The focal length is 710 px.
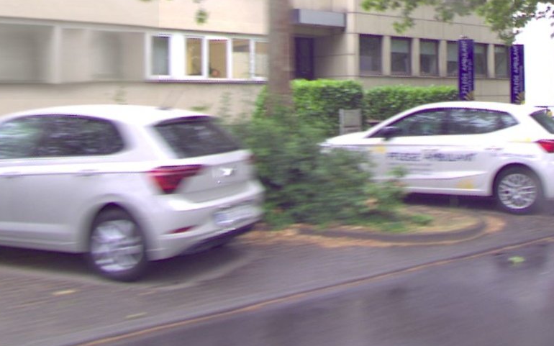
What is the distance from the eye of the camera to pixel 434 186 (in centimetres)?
992

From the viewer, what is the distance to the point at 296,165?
27.6 ft

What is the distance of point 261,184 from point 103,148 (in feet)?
5.49

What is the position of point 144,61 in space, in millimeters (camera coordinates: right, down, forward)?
(-3861, -3149, 20952)

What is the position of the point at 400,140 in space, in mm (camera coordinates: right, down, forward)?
(1759, -436, 10088)

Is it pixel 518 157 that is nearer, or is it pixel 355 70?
pixel 518 157

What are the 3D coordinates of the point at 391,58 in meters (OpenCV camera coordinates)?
(4.43, -4.23, 27.05)

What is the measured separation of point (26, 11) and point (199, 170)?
14028 millimetres

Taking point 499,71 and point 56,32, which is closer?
point 56,32

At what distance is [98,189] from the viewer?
631cm

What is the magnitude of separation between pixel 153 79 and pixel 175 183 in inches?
595

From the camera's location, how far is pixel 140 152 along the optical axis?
246 inches

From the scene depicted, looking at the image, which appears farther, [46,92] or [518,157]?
[46,92]

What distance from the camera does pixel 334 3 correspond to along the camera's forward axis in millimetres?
24803

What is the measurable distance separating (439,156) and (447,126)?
42cm

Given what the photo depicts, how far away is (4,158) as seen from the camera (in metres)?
6.81

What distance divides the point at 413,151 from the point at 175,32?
12819 mm

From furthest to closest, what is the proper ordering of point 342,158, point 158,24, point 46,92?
point 158,24 > point 46,92 > point 342,158

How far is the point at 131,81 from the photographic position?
20.4 meters

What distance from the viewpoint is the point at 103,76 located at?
65.5 ft

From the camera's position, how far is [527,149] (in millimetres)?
9246

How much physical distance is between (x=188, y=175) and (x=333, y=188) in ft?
8.79

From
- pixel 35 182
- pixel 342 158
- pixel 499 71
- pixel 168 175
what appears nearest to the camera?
pixel 168 175
